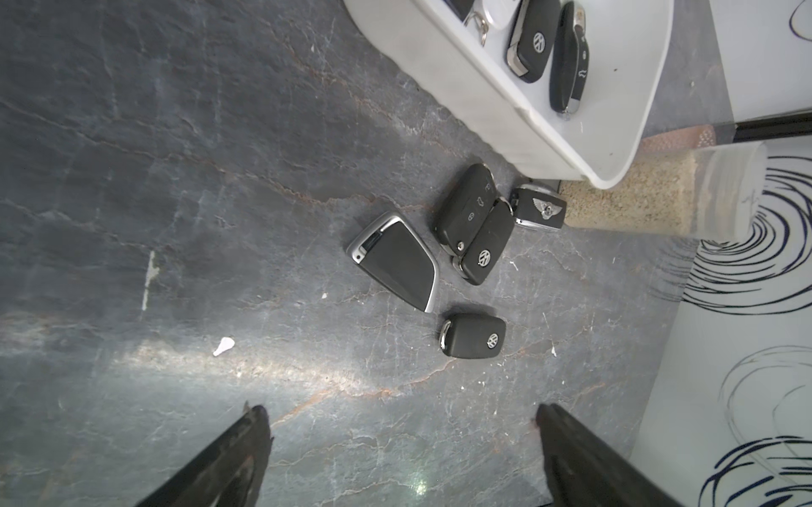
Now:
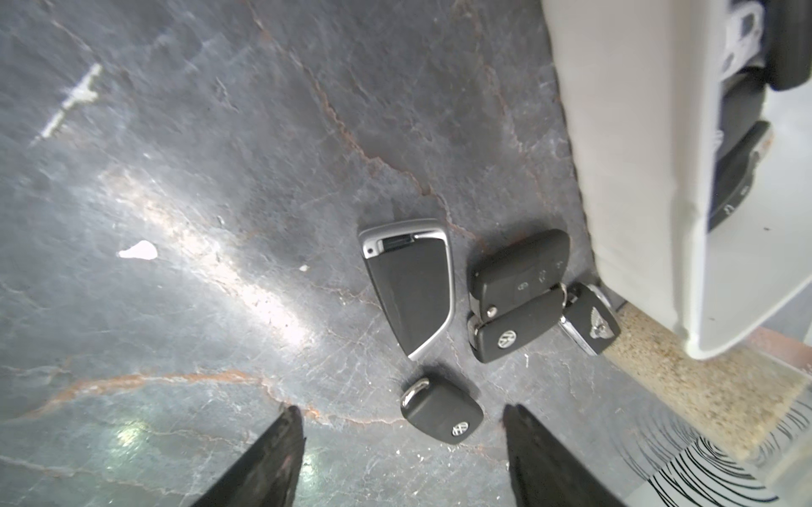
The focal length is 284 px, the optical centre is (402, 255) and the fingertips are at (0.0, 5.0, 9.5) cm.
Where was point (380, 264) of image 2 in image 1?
[369, 261]
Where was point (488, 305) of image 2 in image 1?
[455, 243]
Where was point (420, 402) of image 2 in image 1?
[452, 339]
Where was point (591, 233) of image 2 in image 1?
[498, 151]
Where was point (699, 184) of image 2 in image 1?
[510, 94]
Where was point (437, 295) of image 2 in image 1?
[419, 258]
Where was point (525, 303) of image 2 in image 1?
[481, 226]
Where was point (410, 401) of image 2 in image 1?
[445, 342]
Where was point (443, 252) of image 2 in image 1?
[404, 228]
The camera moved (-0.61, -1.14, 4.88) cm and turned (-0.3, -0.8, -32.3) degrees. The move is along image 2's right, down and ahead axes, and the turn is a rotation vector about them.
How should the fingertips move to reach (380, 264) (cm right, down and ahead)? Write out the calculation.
Match in image 1: (369, 261)
Lens distortion: small
Without the rotation = (369, 261) rotated by (0.3, 0.8, 32.3) degrees = (375, 242)
Parallax in y = 242 - 264 = -22 px
Pixels from centre = 242 - 255 = -13 px
Depth = (focal length * move down - pixels from centre * move ahead) / parallax = (284 * (-1.14) - (-13) * 4.88) / (-22) = (-323.76 - (-63.44)) / (-22) = -260.32 / (-22) = 11.8 cm
Right of the camera = (x - centre x) * depth / focal length = (380 - 402) * 11.8 / 284 = -0.9 cm
Down from the camera = (y - centre y) * depth / focal length = (264 - 255) * 11.8 / 284 = 0.4 cm
From the fingertips = (right, down, depth) - fingertips = (-0.9, 0.4, 11.8) - (0.0, 5.0, 9.5) = (-0.9, -4.6, 2.3) cm
Would the fingertips close on that exact spot? no
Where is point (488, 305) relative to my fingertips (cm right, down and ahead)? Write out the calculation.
Match in image 1: (455, 243)
Lens distortion: small, but non-square pixels can throw off triangulation
Depth by eye ~ 15.0 cm
Right of the camera ~ 4.5 cm
Down from the camera ~ 2.4 cm
From the fingertips = (right, down, depth) - fingertips = (4.5, 2.4, 15.0) - (0.0, 5.0, 9.5) = (4.5, -2.6, 5.5) cm
Would the fingertips close on that exact spot? no
